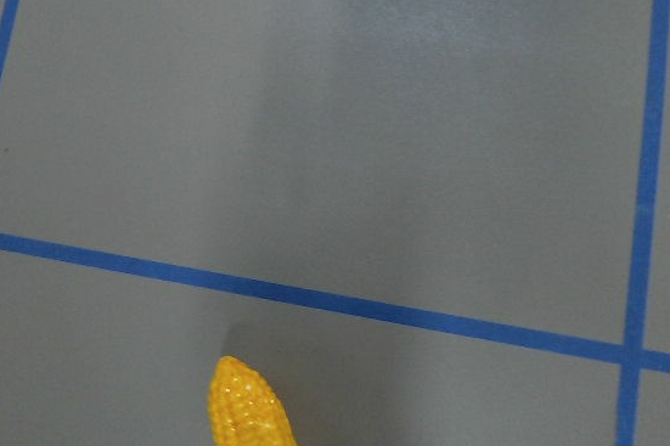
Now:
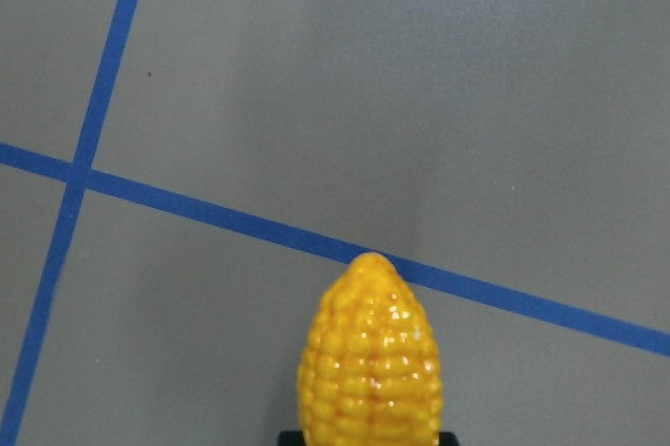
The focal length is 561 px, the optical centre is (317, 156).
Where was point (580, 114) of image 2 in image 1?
[324, 141]
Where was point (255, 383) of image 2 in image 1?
[98, 384]
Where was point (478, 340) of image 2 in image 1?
[266, 328]
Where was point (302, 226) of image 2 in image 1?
[125, 253]
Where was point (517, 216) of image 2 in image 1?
[285, 225]
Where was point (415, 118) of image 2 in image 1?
[202, 159]
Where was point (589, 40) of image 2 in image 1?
[323, 85]
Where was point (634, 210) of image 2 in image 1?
[372, 210]
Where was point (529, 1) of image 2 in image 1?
[277, 62]
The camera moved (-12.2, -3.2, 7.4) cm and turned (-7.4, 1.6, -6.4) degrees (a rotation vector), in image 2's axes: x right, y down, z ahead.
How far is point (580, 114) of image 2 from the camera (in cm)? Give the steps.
Match in image 1: (324, 141)
Lens distortion: small
With the camera's turn undone = (324, 141) rotated by (7.4, -1.6, 6.4) degrees = (314, 68)
Parallax in x = 314 − 580 = -266 px
Pixels from centre = 314 − 317 = -3 px
Depth = (focal length × move right − pixels from centre × move ahead) ÷ parallax = (561 × (-12.2) − (-3) × 7.4) ÷ (-266) = (-6844.2 − (-22.2)) ÷ (-266) = -6822 ÷ (-266) = 25.6 cm
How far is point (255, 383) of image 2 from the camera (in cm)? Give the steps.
Match in image 1: (98, 384)
Lens distortion: small
With the camera's turn undone = (98, 384) rotated by (7.4, -1.6, 6.4) degrees = (69, 280)
Parallax in x = 69 − 255 = -186 px
Pixels from centre = 69 − 317 = -248 px
Depth = (focal length × move right − pixels from centre × move ahead) ÷ parallax = (561 × (-12.2) − (-248) × 7.4) ÷ (-186) = (-6844.2 − (-1835.2)) ÷ (-186) = -5009 ÷ (-186) = 26.9 cm
